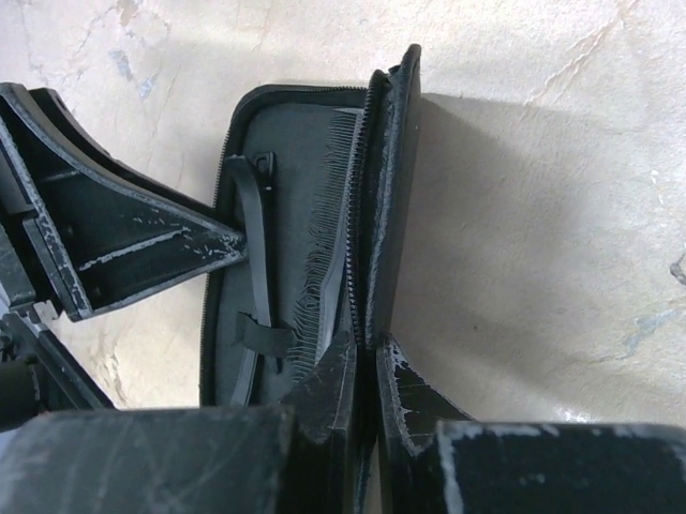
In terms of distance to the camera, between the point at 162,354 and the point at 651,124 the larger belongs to the point at 162,354.
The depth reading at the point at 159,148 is 33.4 centimetres.
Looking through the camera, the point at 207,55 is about 29.7 centimetres away.
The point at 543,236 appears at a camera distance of 17.1 centimetres.
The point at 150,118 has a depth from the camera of 34.0 centimetres.
